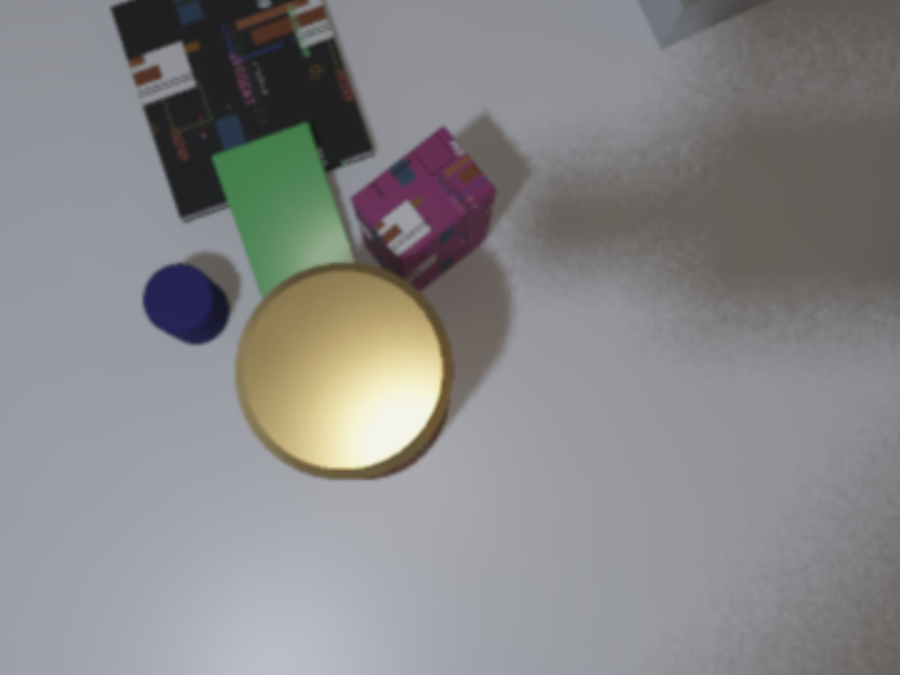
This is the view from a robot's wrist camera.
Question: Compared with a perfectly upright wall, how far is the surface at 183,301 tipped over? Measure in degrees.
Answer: 90°

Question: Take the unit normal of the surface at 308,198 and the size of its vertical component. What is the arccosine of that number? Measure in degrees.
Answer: 8°

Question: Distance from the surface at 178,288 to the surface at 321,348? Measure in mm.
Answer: 110mm

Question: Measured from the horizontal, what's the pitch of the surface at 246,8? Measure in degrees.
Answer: 0°

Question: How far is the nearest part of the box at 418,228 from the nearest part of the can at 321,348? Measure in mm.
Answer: 10mm

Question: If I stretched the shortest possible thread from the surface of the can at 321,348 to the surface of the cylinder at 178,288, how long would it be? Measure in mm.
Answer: 34mm

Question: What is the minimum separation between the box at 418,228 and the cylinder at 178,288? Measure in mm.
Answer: 66mm

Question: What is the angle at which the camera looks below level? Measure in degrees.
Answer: 82°

